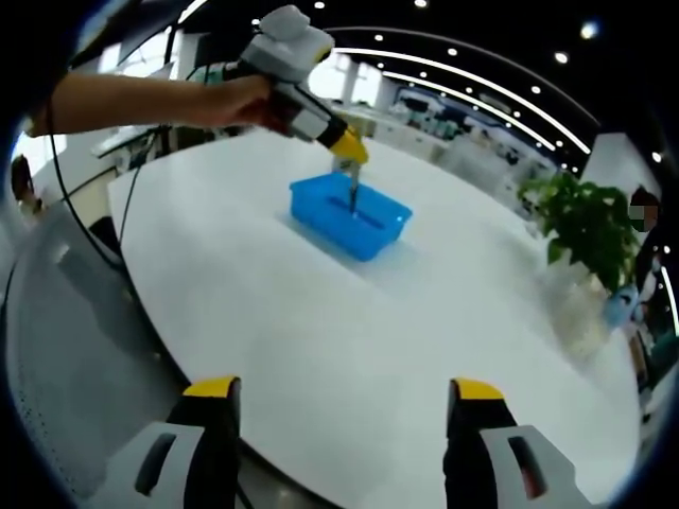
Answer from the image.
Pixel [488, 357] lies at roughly 22.7 cm from the camera.
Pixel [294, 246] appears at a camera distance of 30.1 cm.
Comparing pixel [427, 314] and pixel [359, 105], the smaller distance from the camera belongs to pixel [427, 314].
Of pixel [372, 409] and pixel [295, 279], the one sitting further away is pixel [295, 279].
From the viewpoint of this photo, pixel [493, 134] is 347.2 cm away.
